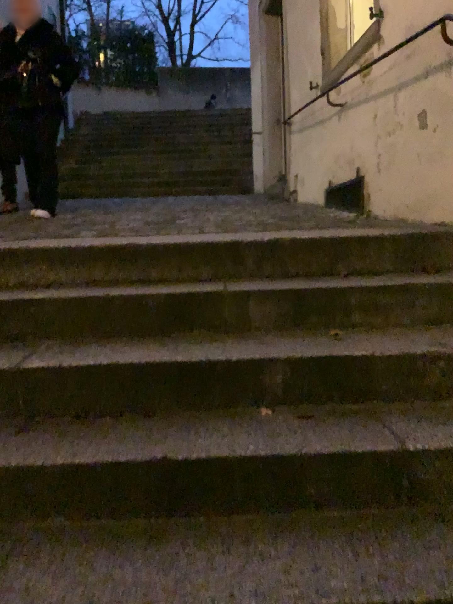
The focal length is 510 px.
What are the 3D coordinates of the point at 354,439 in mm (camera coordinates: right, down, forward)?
(330, 368, 1297)

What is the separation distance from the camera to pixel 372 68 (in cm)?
300

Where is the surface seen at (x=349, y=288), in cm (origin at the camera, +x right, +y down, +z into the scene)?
(46, -3, 188)

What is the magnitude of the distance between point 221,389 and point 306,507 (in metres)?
0.42

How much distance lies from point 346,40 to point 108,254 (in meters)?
2.86

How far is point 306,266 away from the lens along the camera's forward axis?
2.07 metres

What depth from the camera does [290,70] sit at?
4691mm

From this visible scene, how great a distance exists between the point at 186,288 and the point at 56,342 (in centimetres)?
49

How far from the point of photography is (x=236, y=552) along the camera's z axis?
1090 millimetres

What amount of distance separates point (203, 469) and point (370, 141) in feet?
8.09

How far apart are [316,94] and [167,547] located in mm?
3871

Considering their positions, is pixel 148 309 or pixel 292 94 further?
pixel 292 94

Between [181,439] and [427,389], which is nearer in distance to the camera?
[181,439]

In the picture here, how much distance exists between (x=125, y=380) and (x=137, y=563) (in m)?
0.56

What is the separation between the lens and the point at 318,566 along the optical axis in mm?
1040

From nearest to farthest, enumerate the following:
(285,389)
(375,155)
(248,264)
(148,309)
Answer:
(285,389) → (148,309) → (248,264) → (375,155)

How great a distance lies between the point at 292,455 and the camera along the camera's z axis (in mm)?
1243

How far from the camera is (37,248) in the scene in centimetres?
215

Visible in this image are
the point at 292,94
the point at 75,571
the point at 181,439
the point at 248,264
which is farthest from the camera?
the point at 292,94

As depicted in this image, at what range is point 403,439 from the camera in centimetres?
129

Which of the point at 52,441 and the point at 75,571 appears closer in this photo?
the point at 75,571

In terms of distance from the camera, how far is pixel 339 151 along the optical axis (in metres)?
3.62

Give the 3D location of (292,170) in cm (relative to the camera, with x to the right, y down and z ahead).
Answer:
(65, -121, 488)
